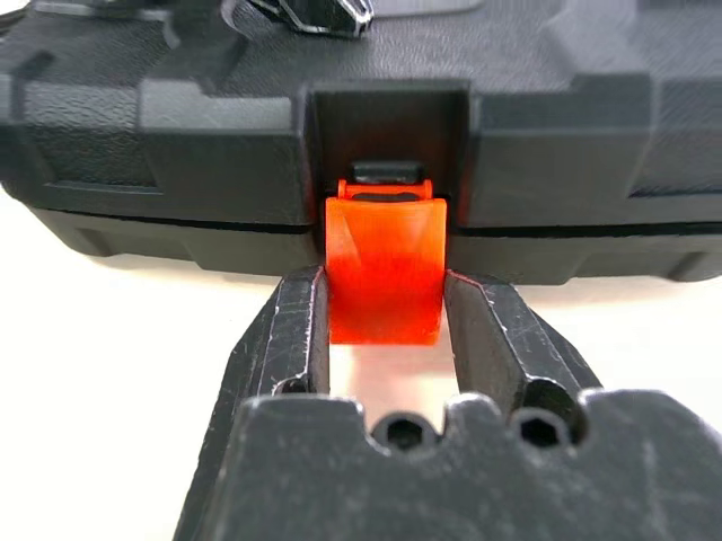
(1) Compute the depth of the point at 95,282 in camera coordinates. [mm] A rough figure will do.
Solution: The z-distance from the camera to the point at 95,282 is 152 millimetres.
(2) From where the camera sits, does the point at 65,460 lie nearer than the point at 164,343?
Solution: Yes
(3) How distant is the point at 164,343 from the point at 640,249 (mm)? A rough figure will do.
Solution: The distance separating the point at 640,249 and the point at 164,343 is roughly 139 millimetres.
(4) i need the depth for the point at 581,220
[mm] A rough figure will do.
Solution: Measured from the camera, the point at 581,220 is 110 millimetres away.
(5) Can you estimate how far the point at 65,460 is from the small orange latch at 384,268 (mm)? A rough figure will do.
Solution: A string stretched from the small orange latch at 384,268 to the point at 65,460 would measure 97 millimetres.
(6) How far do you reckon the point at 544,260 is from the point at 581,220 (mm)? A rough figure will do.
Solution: The point at 544,260 and the point at 581,220 sit about 16 millimetres from each other.
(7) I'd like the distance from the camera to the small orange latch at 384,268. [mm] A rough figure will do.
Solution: The small orange latch at 384,268 is at a depth of 102 millimetres.
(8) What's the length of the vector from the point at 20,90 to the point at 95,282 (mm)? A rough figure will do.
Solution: A string stretched from the point at 20,90 to the point at 95,282 would measure 67 millimetres.
